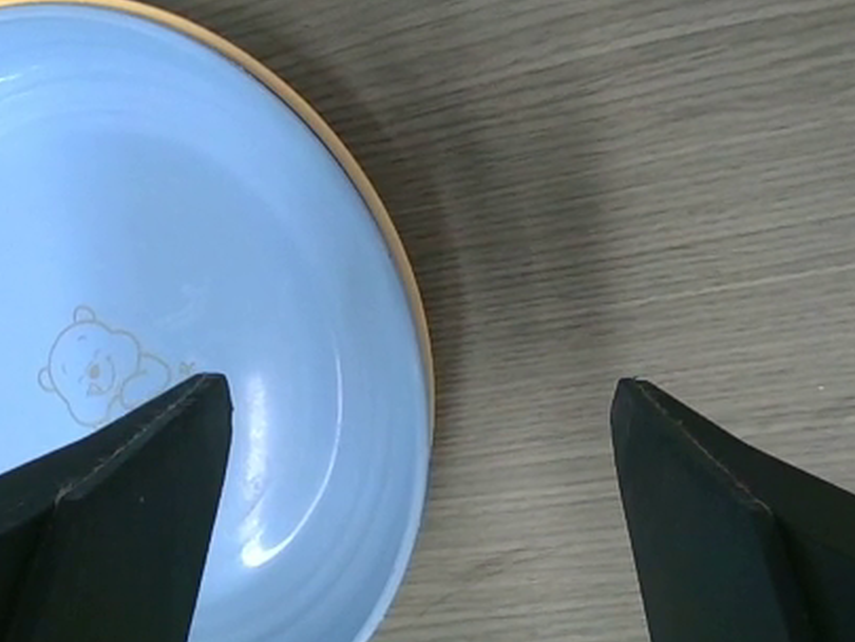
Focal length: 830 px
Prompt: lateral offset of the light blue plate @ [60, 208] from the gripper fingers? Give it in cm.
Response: left: 10.1 cm

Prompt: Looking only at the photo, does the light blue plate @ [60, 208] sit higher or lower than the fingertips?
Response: higher

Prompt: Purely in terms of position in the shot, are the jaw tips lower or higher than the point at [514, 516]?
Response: higher

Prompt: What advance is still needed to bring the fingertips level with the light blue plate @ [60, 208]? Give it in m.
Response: 0.083 m

